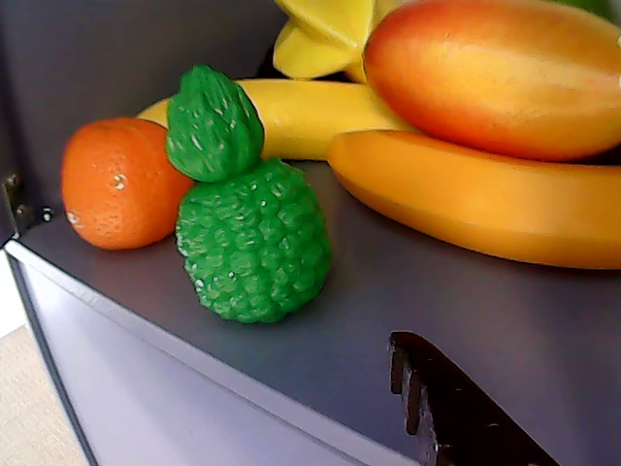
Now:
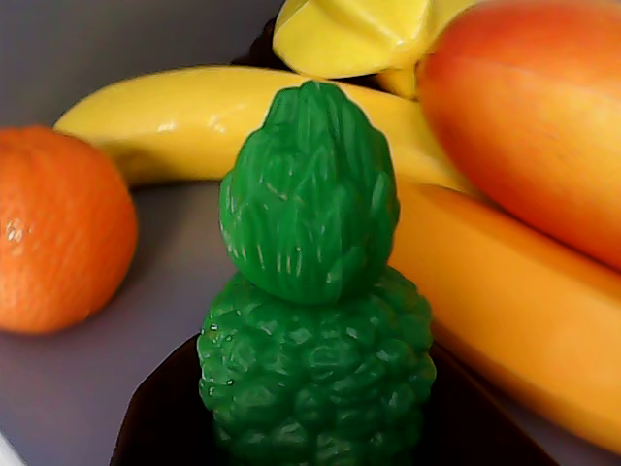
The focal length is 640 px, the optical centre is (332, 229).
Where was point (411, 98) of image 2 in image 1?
[367, 82]
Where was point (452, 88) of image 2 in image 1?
[378, 59]
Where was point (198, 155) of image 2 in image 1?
hidden
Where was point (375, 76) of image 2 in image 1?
[347, 73]
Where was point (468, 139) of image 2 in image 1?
[391, 87]
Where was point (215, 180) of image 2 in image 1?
hidden
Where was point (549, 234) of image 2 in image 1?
[445, 136]
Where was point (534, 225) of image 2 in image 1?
[437, 133]
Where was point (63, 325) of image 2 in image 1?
[151, 237]
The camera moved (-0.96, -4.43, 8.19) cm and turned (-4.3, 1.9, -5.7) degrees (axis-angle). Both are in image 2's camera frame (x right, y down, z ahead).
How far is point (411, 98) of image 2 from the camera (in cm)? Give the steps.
Same point in image 1: (367, 82)
Lens distortion: small
With the camera's turn undone = (367, 82) rotated by (4.3, -1.9, 5.7) degrees = (363, 34)
Shift in y = 34 - 98 = -64 px
Pixels from centre = 34 - 229 = -195 px
Depth = (focal length · move down - pixels from centre · move ahead) / shift = (640 · (-4.43) - (-195) · 8.19) / (-64) = (-2835.2 - (-1597.05)) / (-64) = -1238.15 / (-64) = 19.3 cm
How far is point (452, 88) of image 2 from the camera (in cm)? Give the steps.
Same point in image 1: (378, 59)
Lens distortion: small
With the camera's turn undone = (378, 59) rotated by (4.3, -1.9, 5.7) degrees = (377, 11)
Shift in y = 11 - 88 = -77 px
Pixels from centre = 11 - 229 = -218 px
Depth = (focal length · move down - pixels from centre · move ahead) / shift = (640 · (-4.43) - (-218) · 8.19) / (-77) = (-2835.2 - (-1785.42)) / (-77) = -1049.78 / (-77) = 13.6 cm
